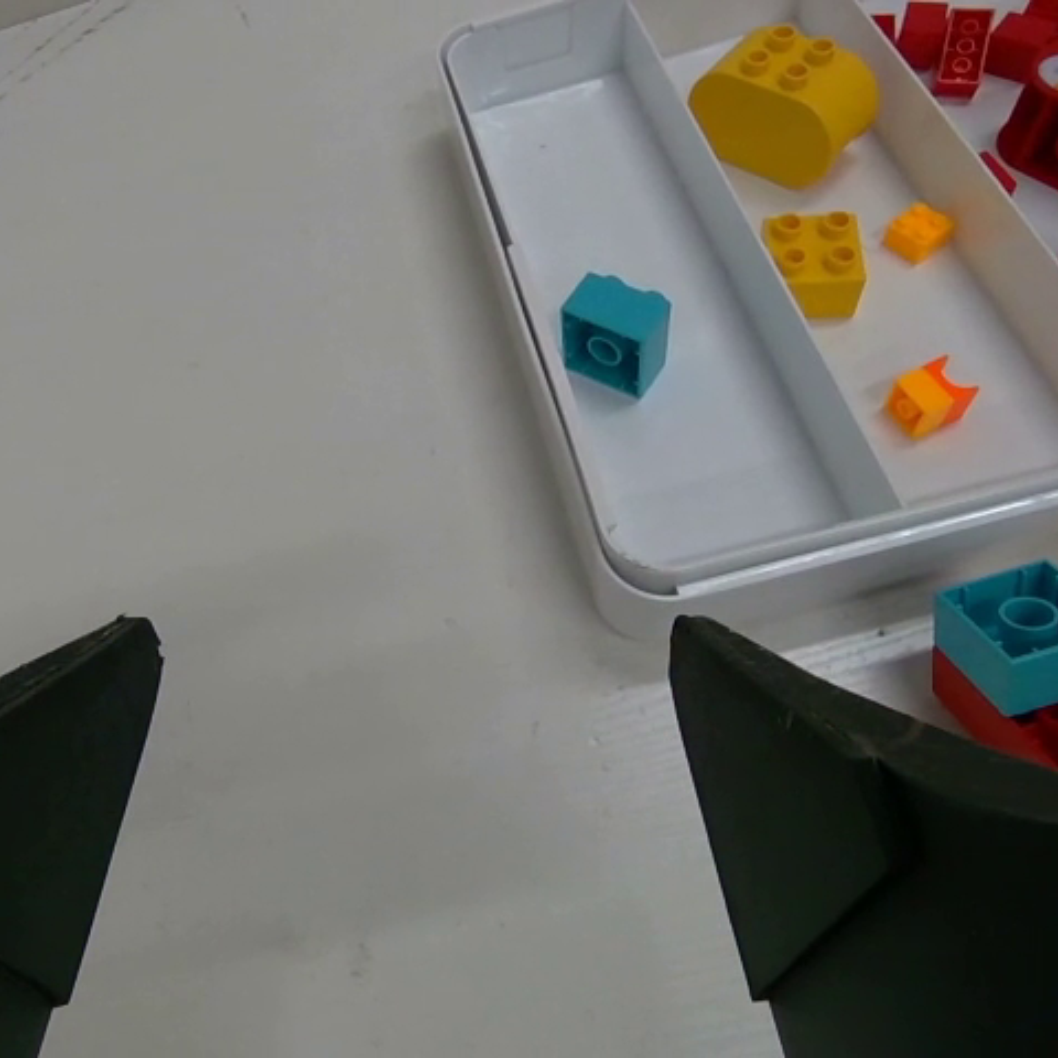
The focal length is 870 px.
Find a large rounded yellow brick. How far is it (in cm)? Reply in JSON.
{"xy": [790, 98], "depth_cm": 30.8}
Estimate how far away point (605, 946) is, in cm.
23.7
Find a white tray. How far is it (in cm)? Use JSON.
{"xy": [754, 490], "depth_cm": 28.0}
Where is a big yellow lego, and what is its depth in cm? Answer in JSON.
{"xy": [818, 254], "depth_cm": 29.6}
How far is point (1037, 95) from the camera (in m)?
0.309
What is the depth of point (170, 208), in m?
0.402
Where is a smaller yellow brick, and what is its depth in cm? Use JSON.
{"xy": [922, 230], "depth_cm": 30.4}
